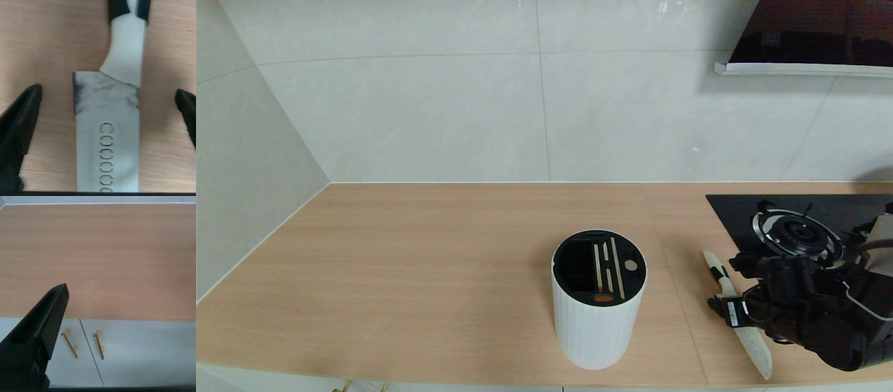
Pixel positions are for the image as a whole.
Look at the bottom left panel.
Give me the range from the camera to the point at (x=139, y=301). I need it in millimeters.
Approx. 413 mm.
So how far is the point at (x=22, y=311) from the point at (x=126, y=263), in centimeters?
Approx. 29.9 cm.
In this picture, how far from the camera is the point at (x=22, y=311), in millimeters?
Approx. 436 mm.
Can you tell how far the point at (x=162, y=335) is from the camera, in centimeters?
Approx. 46.1 cm.
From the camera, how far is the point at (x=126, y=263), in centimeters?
Approx. 51.1 cm.
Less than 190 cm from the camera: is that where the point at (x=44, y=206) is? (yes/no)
Yes.
